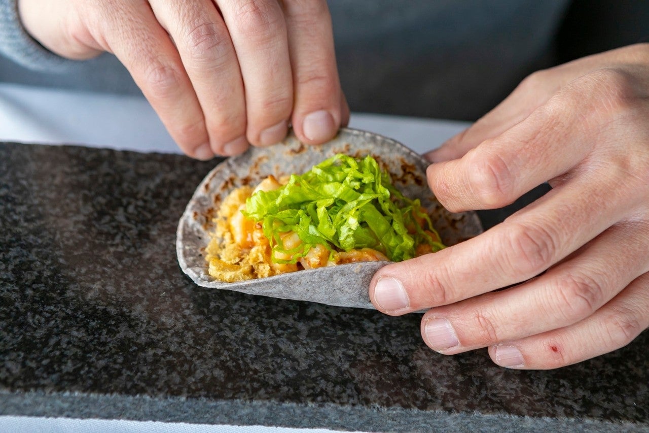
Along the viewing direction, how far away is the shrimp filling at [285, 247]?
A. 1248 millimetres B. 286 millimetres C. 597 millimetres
B
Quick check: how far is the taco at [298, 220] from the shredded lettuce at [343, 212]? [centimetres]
1.7 centimetres
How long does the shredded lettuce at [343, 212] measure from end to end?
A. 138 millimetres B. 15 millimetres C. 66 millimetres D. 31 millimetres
C
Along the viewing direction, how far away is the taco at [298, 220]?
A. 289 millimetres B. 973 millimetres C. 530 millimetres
A
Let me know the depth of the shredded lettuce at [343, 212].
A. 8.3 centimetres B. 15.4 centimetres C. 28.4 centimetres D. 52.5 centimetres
C
